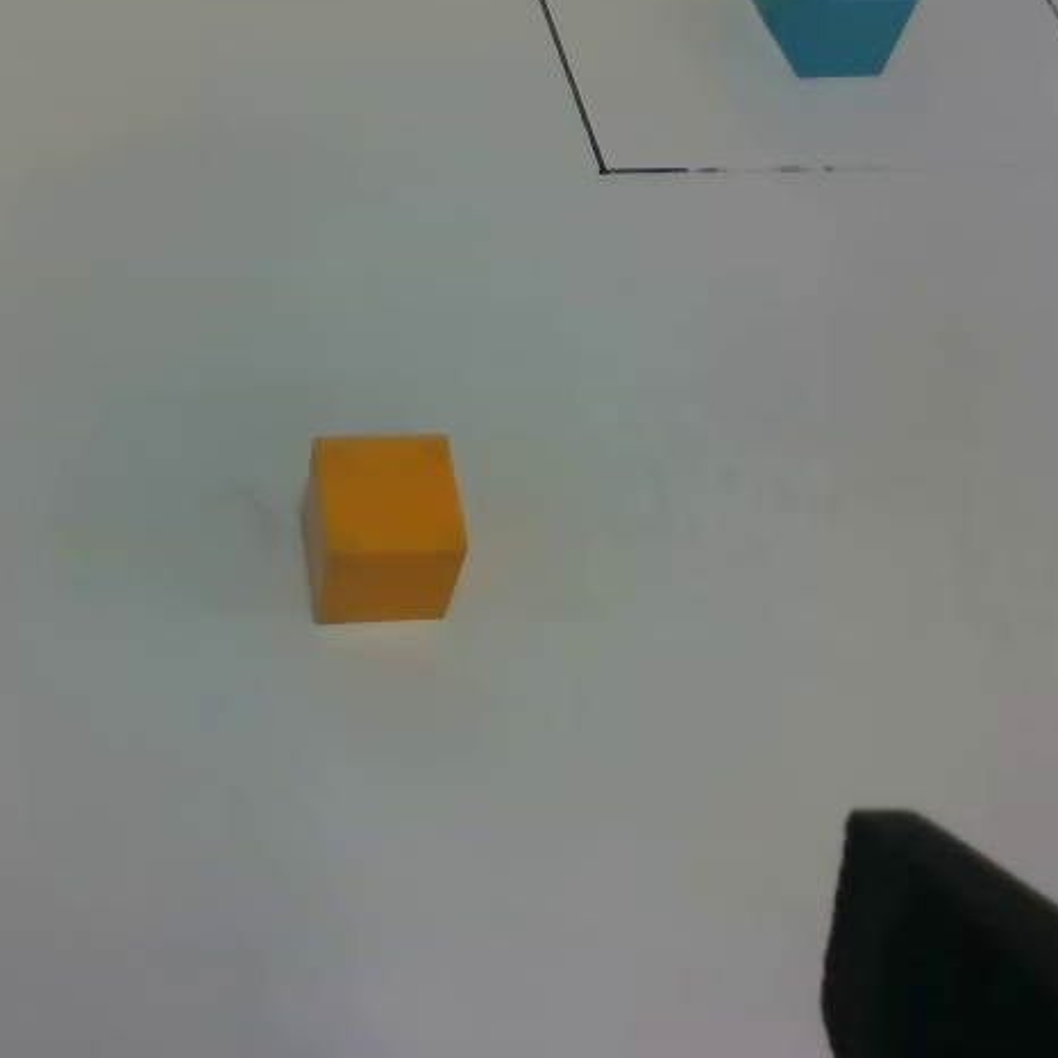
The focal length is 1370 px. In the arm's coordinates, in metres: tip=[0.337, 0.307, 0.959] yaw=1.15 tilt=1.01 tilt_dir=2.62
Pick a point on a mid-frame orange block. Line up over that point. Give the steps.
Mid-frame orange block: pixel (387, 525)
Going straight down, the gripper lands: below the image
Offset right in the image ≈ 0.034 m
Offset up in the image ≈ 0.159 m
Image right, in the arm's axes = (cos(yaw), sin(yaw)) = (cos(1.15), sin(1.15)) = (0.408, 0.913)
Image up, in the arm's axes = (-sin(yaw), cos(yaw)) = (-0.913, 0.408)
Move = offset right × image right + offset up × image up = 0.034 × (0.408, 0.913) + 0.159 × (-0.913, 0.408) = (-0.131, 0.096) m
Target = tip + move = (0.337, 0.307) + (-0.131, 0.096) = (0.206, 0.403) m
Distance to move = √((-0.131)² + 0.096²) = 0.162 m
Lined up before moving (within 0.02 m)? 0.162 ≥ 0.02, so no
